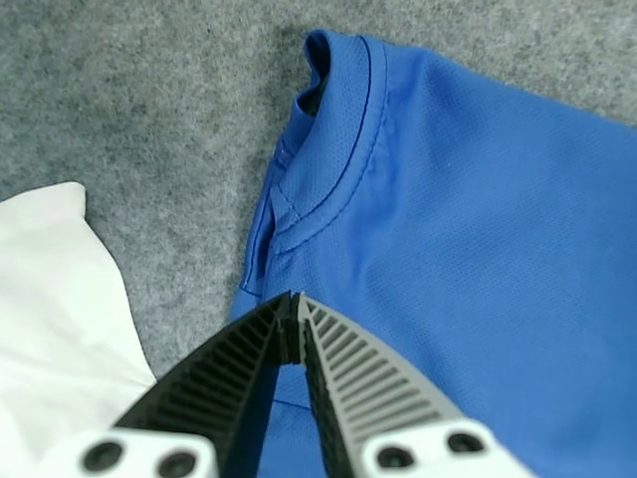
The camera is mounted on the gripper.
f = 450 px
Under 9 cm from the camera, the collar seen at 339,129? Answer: No
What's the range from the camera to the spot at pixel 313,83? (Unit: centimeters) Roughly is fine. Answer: About 18 cm
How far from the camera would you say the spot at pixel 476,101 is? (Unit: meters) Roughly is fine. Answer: About 0.17 m
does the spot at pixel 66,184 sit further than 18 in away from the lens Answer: No
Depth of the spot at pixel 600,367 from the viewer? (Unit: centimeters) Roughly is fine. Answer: About 19 cm
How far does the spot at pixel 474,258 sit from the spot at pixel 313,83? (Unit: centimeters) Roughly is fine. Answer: About 10 cm
